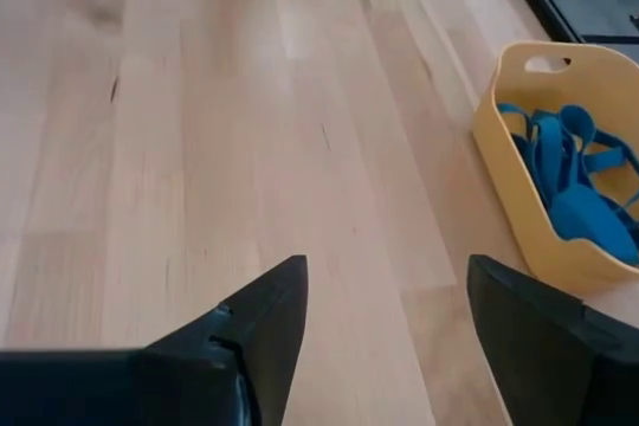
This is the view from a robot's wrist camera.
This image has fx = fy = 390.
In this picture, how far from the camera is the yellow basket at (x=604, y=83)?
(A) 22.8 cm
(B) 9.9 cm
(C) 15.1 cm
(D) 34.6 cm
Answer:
(D) 34.6 cm
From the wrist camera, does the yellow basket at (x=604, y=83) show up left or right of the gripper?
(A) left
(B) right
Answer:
(B) right
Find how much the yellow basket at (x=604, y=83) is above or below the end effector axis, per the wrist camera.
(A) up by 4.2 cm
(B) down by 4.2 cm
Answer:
(A) up by 4.2 cm
